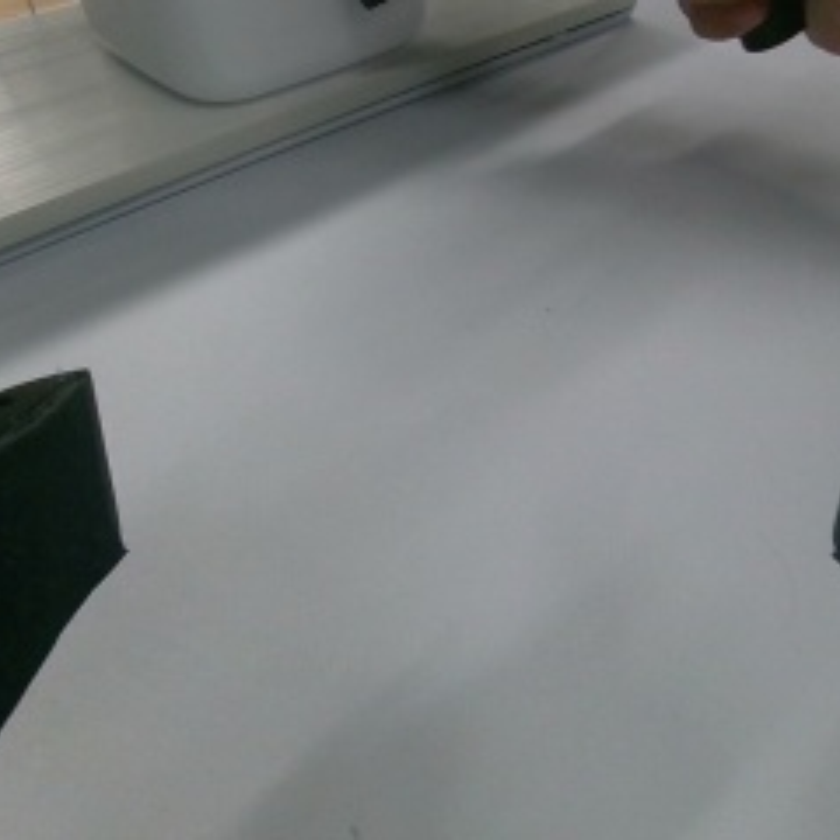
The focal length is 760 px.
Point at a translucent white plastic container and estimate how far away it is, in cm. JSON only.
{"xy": [225, 50], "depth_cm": 26.7}
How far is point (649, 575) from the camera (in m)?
0.166
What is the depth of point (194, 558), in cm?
16.7
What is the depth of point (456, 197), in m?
0.267
